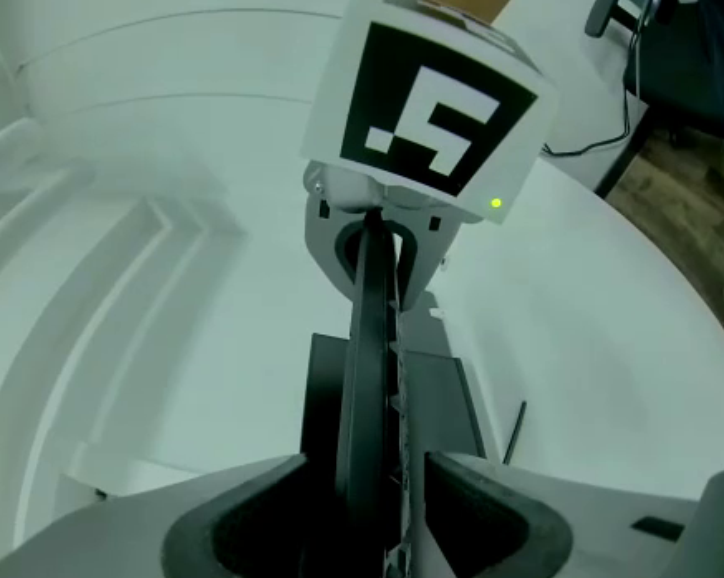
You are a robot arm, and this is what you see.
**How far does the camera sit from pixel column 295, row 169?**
Pixel column 295, row 169 sits about 92.4 centimeters away.

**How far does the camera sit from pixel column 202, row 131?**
Pixel column 202, row 131 sits about 80.6 centimeters away.

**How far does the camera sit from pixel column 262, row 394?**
Pixel column 262, row 394 sits about 60.0 centimeters away.

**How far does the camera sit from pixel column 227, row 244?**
Pixel column 227, row 244 sits about 100.8 centimeters away.

